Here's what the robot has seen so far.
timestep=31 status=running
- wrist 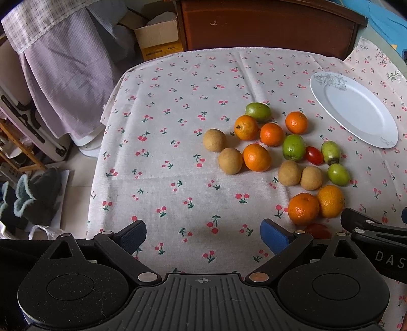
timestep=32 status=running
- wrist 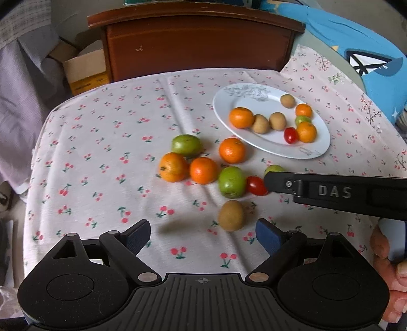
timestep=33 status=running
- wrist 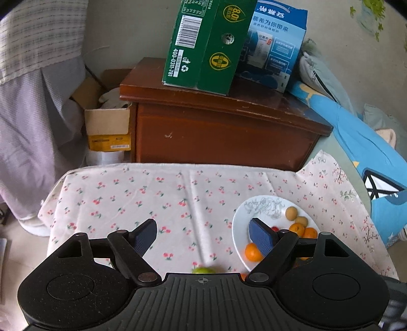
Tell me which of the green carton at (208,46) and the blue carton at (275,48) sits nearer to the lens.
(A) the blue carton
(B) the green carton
B
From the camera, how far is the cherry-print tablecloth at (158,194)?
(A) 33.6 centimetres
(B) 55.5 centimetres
A
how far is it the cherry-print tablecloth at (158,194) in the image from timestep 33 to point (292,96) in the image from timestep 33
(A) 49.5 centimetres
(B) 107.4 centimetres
A
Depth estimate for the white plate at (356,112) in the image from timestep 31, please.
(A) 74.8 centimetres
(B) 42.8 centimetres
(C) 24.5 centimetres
C
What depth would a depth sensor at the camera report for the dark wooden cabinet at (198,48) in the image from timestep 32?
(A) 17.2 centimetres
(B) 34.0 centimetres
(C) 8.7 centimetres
B
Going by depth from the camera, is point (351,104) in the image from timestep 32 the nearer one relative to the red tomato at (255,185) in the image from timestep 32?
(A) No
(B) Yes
A
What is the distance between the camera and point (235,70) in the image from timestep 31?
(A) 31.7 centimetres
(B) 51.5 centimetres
A
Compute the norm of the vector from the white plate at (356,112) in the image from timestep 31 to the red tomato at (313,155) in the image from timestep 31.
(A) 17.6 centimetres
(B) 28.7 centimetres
A
